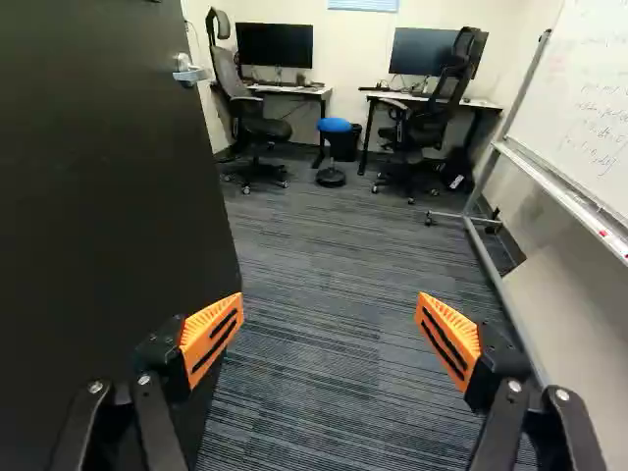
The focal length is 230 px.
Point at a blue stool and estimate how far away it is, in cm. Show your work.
Pixel: (335, 126)
Endpoints: (333, 186), (334, 118)
Apparent size = sqrt((334 - 333)^2 + (186 - 118)^2) = 68 px
Physical size: about 60.5 cm
Distance = focal length * physical size / apparent size = 230 * 60.5 / 68 = 204.6 cm
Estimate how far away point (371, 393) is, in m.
0.946
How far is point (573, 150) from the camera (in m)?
0.919
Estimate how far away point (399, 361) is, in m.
1.050
